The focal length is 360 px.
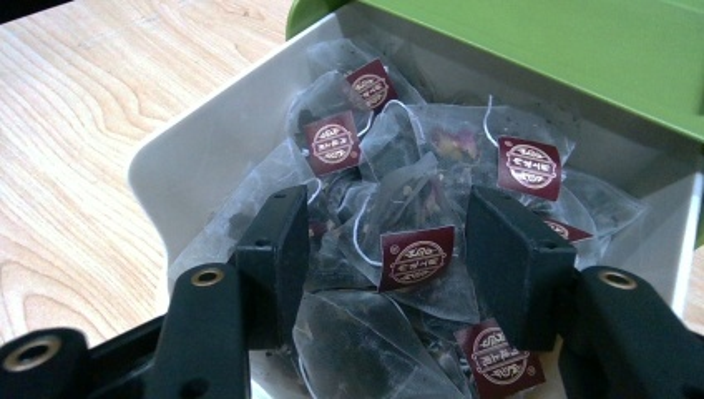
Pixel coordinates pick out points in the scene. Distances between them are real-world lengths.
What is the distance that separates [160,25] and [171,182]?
0.309 meters

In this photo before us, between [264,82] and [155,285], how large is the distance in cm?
13.2

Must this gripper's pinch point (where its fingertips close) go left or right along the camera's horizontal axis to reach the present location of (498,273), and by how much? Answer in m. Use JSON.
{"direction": "right", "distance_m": 0.024}

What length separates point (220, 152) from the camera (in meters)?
0.126

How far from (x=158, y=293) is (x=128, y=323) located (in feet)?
0.062

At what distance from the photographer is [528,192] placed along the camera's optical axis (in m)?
0.108

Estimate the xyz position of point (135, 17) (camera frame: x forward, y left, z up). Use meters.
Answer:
(0.351, 0.212, 0.178)

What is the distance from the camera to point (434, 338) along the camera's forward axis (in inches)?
3.75

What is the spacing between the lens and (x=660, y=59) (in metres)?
0.121

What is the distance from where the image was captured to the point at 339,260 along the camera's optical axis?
9.4 cm

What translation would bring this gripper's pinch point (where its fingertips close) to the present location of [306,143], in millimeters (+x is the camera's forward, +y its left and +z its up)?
(30, 27, 28)

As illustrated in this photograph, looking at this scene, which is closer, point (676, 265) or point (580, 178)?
point (676, 265)

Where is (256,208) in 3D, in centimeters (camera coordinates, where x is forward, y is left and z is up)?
(11.2, 2.9, -0.3)

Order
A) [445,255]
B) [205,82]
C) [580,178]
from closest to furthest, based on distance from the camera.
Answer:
[445,255], [580,178], [205,82]

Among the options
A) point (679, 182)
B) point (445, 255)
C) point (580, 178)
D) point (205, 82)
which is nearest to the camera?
point (445, 255)

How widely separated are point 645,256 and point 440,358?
0.064 metres

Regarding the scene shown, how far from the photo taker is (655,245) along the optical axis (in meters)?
0.099

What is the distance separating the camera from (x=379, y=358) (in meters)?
0.105

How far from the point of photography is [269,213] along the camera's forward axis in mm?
86

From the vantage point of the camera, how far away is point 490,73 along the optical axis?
0.438ft

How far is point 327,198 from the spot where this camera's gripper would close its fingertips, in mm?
22

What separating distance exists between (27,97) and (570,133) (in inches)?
14.25

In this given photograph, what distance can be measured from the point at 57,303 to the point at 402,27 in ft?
0.707

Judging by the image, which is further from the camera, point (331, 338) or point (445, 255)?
point (331, 338)

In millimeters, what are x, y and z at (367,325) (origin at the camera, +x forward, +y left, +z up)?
(104, -5, -36)

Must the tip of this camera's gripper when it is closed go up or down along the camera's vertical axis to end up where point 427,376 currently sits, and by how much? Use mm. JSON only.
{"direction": "down", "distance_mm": 44}

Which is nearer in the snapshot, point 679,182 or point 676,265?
point 676,265
